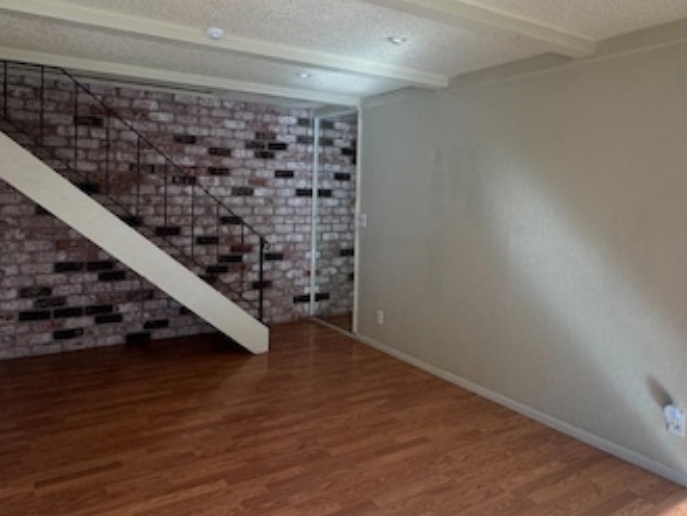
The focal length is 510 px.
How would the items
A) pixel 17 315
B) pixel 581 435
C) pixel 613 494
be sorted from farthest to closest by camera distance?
pixel 17 315 → pixel 581 435 → pixel 613 494

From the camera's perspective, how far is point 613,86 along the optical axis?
2.82 metres

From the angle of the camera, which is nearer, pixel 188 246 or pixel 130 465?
pixel 130 465

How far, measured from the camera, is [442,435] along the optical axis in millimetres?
3340

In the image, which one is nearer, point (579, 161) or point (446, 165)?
point (579, 161)

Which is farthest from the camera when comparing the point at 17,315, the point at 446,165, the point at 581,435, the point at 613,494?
the point at 17,315

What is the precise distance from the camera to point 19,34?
3231 millimetres

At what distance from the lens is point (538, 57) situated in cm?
324

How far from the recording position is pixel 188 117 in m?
5.25

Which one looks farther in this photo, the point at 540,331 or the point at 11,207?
the point at 11,207

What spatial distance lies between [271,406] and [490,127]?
2.56 metres

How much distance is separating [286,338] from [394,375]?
1.50 meters

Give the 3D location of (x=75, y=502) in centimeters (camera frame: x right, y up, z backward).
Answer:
(-124, -112, -274)

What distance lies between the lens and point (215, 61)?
375 cm

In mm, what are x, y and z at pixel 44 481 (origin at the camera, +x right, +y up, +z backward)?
(-1484, -1094, -2922)

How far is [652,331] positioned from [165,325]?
4.45 meters

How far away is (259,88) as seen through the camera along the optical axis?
4522 millimetres

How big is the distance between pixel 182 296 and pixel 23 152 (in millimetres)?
1643

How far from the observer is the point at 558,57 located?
10.2 ft

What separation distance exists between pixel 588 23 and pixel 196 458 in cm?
324

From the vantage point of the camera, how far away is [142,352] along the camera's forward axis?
16.8ft

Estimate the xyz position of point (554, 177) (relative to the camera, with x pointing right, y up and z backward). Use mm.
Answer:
(1400, 540, -3229)

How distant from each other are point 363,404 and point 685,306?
86.3 inches
